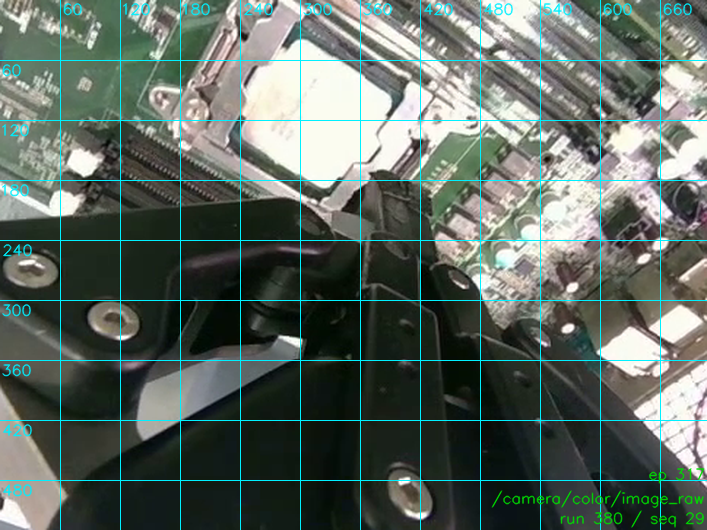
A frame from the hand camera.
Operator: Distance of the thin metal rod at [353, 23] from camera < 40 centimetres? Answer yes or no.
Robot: Yes.
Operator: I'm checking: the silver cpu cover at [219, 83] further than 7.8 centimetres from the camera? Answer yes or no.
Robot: Yes.
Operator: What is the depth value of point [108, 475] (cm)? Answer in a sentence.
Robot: The z-distance from the camera to point [108, 475] is 5.8 centimetres.
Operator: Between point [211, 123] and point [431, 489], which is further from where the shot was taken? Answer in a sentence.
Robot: Of point [431, 489] and point [211, 123], the one with the larger depth is point [211, 123].
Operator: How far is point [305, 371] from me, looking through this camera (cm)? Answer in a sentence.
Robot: The depth of point [305, 371] is 8.3 centimetres.
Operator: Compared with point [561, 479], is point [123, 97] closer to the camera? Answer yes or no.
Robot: No.
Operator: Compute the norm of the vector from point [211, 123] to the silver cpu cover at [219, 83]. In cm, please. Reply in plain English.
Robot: Straight-line distance, point [211, 123] to the silver cpu cover at [219, 83]: 1.5 centimetres.
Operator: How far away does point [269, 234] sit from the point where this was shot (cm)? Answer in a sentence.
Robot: Seen from the camera, point [269, 234] lies at a depth of 10.1 centimetres.
